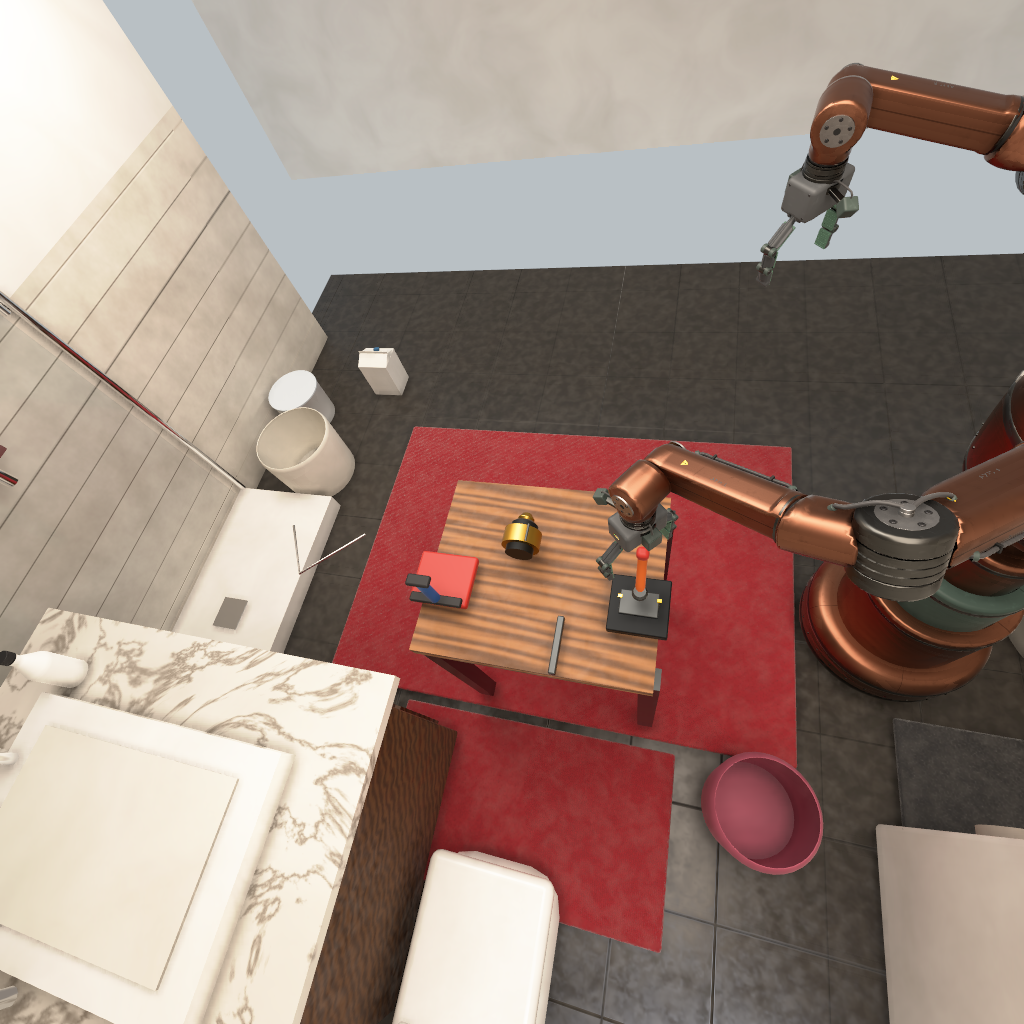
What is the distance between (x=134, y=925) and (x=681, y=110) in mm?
4300

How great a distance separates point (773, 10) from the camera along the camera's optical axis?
2751 millimetres

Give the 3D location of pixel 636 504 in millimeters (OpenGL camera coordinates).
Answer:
(196, 12, -844)

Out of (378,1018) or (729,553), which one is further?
(729,553)

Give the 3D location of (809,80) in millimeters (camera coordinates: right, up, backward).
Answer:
(1652, 2396, -2975)

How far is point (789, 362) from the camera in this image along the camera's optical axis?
2.479 m

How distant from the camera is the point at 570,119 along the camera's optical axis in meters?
3.400

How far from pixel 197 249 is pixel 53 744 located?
6.506 ft

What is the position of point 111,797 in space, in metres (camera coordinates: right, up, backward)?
(-0.933, -0.665, -1.248)

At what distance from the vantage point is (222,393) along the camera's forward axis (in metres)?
2.513

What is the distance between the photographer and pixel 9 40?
5.333 ft

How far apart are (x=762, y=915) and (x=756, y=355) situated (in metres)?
2.195

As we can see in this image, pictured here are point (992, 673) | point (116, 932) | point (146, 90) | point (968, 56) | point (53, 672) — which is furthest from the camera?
point (968, 56)

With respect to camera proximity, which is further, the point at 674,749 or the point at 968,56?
the point at 968,56

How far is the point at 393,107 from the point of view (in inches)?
140.07

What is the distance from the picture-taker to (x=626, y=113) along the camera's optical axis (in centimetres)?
330.5

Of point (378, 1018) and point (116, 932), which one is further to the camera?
point (378, 1018)

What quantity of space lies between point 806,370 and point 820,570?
1065 mm

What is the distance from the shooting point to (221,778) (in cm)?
121.6

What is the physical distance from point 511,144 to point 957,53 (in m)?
2.450

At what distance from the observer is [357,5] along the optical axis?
10.171 ft

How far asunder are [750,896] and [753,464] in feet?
5.009

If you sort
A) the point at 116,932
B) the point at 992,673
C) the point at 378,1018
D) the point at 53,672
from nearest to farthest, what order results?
the point at 116,932
the point at 53,672
the point at 378,1018
the point at 992,673
